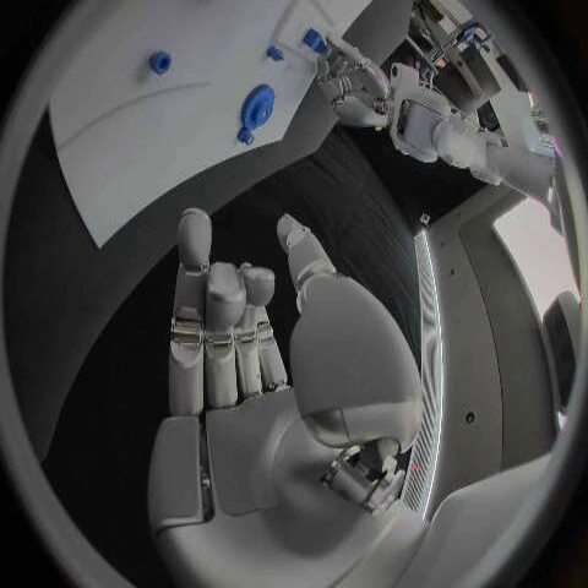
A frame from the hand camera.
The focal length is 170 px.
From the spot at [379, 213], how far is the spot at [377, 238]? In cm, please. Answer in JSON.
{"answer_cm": 47}

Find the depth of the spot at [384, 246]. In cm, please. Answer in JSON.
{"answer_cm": 155}

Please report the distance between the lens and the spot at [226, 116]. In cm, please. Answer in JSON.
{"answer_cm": 16}

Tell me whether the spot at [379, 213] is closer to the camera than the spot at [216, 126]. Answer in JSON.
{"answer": false}

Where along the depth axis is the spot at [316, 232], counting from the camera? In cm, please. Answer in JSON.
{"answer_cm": 103}

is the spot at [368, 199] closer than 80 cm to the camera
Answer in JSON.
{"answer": false}

